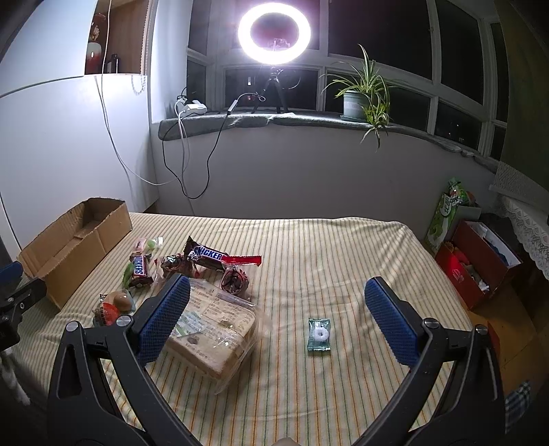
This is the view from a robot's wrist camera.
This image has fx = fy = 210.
camera range to the windowsill @ 308,120: 62cm
nearer item, the spot at pixel 200,80 vs the spot at pixel 238,392: The spot at pixel 238,392
the spot at pixel 126,65 range from camera: 49cm
the spot at pixel 330,126 vs the spot at pixel 152,251 farther: The spot at pixel 330,126
straight-line distance the spot at pixel 436,154 to the windowsill @ 308,120: 51cm
sensor-to-spot at pixel 298,126 distance: 63cm
distance from camera to the spot at pixel 436,154: 61cm
